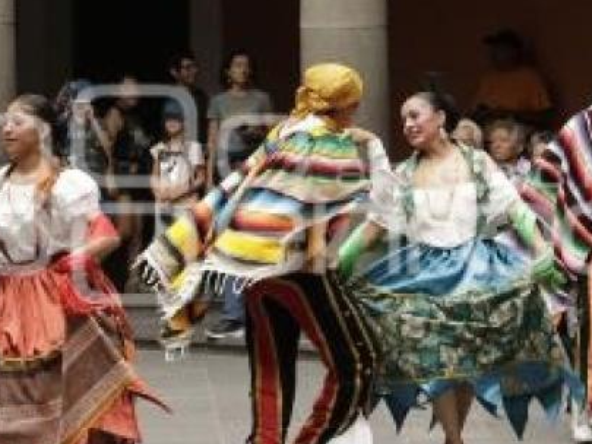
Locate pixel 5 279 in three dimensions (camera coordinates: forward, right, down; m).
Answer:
(11.65, -0.95, 0.19)

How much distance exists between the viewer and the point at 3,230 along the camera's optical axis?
11735mm

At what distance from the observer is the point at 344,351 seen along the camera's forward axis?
12.7m

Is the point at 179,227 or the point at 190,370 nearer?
the point at 179,227

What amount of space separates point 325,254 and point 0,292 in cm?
141

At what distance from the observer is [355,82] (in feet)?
41.6

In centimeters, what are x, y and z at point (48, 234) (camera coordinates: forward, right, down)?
(1172, -82, 4)

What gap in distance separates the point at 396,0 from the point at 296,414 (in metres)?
7.66

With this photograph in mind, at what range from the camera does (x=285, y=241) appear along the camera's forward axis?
12458mm

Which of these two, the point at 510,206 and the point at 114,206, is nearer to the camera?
the point at 510,206

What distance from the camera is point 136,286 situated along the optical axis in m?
20.1

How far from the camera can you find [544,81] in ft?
70.9

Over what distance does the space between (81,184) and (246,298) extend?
107 cm

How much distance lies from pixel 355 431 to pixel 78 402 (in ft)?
4.98

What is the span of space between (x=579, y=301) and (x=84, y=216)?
132 inches

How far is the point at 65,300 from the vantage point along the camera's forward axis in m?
11.6

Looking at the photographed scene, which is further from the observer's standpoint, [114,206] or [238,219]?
[114,206]

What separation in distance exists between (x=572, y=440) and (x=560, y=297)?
74 cm

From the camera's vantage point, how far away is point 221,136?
64.3 feet

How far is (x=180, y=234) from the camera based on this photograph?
40.8 ft

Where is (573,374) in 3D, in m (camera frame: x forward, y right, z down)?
(13.10, 1.03, 0.57)

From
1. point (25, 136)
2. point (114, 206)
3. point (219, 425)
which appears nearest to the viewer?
point (25, 136)

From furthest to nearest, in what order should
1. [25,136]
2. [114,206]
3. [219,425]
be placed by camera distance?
1. [114,206]
2. [219,425]
3. [25,136]
